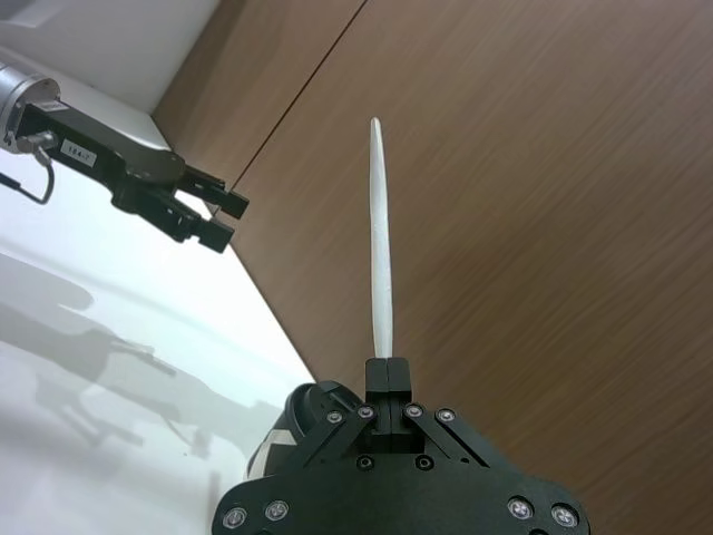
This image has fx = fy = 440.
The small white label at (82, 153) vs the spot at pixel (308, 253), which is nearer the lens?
The closer one is the small white label at (82, 153).
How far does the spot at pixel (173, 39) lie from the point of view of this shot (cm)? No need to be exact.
87 cm, roughly.
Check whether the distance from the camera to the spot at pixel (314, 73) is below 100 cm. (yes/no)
Yes.
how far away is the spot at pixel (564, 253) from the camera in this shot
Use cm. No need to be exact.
I'd estimate 44 cm.
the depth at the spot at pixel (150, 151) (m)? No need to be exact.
Close to 0.32 m.
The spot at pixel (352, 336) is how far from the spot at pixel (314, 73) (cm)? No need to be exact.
~42 cm
